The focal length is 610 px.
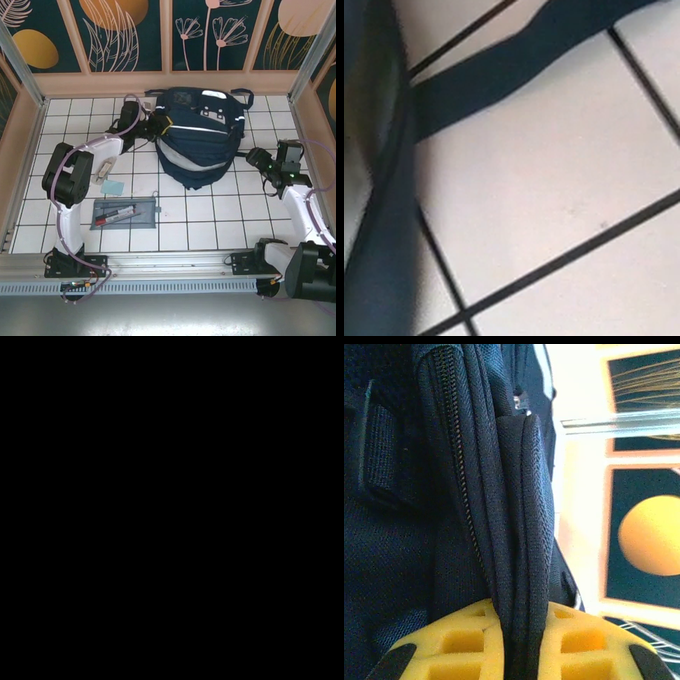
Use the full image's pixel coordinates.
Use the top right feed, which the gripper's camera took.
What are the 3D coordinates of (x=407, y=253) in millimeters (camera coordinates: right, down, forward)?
(-41, 34, 234)

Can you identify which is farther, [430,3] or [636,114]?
[430,3]

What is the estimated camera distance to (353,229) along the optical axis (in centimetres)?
25.0

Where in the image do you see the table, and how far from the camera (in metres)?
(640, 310), 0.206 metres

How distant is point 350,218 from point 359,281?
3.6 centimetres

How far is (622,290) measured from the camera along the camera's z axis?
0.209 m

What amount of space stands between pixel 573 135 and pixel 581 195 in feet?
0.073

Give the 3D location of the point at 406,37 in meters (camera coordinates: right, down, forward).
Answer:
(-0.046, -0.056, 0.260)

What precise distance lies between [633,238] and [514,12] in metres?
0.099

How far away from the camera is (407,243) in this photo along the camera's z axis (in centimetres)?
23.4

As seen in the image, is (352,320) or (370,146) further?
(370,146)

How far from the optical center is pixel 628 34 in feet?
0.734

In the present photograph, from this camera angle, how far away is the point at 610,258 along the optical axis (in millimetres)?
213

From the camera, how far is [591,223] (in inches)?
8.54

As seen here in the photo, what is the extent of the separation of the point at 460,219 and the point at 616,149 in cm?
6.5

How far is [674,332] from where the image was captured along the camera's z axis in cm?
20.1

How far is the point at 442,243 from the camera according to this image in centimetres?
23.7
